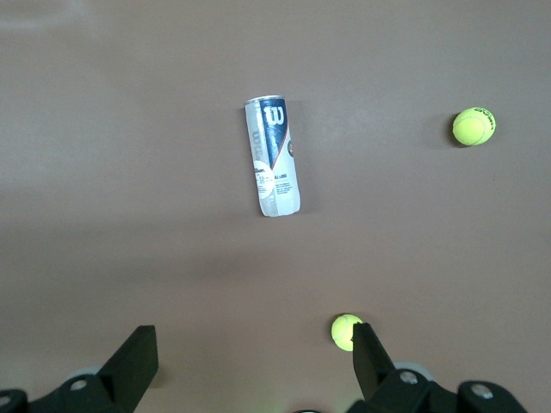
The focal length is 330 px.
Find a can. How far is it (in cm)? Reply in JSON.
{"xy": [264, 111], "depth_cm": 56.1}
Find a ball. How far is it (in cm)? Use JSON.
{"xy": [475, 122], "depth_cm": 57.7}
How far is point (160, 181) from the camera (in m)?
0.661
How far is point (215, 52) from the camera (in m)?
0.621
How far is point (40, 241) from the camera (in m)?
0.686
